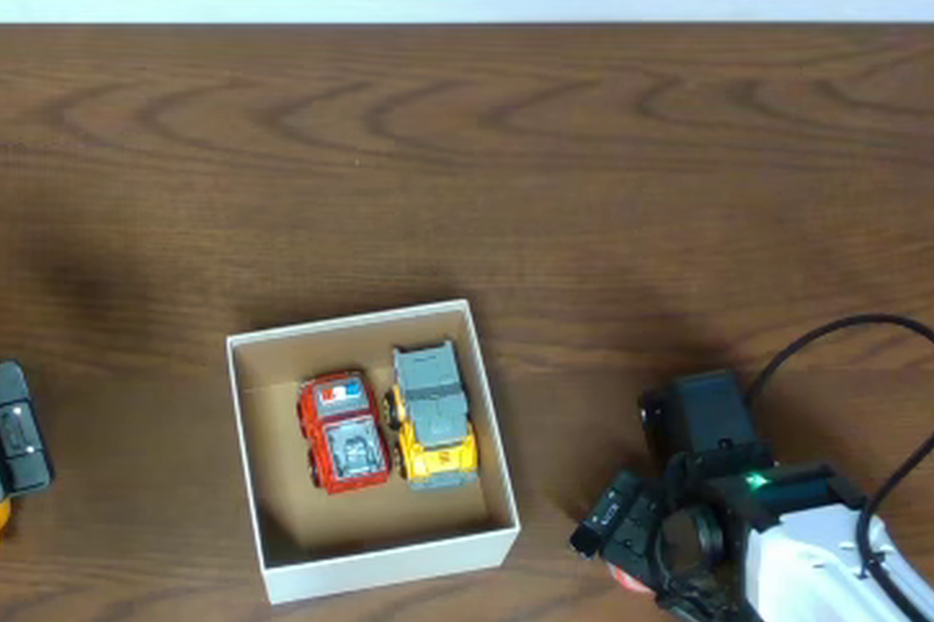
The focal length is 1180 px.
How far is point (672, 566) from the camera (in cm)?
74.4
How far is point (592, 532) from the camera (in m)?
0.830
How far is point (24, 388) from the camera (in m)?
0.601
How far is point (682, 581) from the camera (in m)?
0.749
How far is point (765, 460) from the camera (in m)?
0.686
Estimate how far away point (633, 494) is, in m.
0.829
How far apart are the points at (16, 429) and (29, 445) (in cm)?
1.0
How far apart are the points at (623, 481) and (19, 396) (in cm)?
43.7
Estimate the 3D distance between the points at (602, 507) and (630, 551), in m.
0.042
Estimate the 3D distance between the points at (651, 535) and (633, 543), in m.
0.014
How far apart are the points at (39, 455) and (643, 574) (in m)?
0.420
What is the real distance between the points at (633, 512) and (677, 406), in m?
0.119
